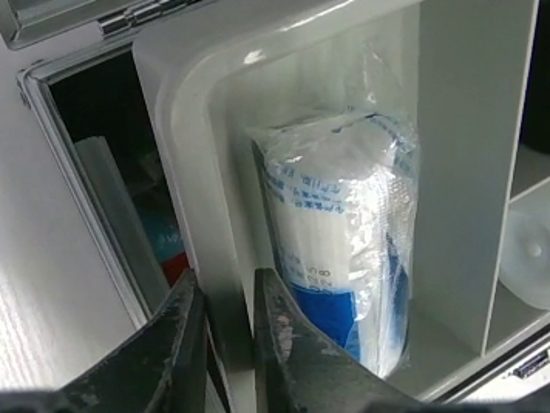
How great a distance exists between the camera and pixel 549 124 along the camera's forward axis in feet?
0.688

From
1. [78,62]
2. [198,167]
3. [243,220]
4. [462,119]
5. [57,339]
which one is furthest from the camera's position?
[57,339]

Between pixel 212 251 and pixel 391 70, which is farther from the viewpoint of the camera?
pixel 391 70

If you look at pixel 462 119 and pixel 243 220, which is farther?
pixel 462 119

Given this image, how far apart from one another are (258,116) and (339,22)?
2.35 inches

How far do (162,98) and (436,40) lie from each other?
11.3 centimetres

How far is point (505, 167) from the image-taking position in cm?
19.2

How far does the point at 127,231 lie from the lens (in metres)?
0.152

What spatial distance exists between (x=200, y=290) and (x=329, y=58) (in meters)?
0.085

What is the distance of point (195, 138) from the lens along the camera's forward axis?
0.347ft

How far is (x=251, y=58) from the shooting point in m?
0.106

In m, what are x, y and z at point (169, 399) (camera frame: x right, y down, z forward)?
(-0.013, 0.024, 0.075)

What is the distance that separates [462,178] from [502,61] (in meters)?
0.041

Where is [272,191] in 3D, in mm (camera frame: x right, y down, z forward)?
(-1, -4, 147)

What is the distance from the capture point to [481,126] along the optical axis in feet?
0.623

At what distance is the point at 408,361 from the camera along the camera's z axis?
21.9cm

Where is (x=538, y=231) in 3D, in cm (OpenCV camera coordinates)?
(9.1, 0.9, 21.4)

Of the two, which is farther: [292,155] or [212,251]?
[292,155]

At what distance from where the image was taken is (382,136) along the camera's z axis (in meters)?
0.147

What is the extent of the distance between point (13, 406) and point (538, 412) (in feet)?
0.096

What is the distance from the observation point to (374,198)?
14.3 cm

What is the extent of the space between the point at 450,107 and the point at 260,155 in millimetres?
74

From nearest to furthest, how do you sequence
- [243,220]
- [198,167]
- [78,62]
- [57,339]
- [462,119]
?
[198,167] < [78,62] < [243,220] < [462,119] < [57,339]
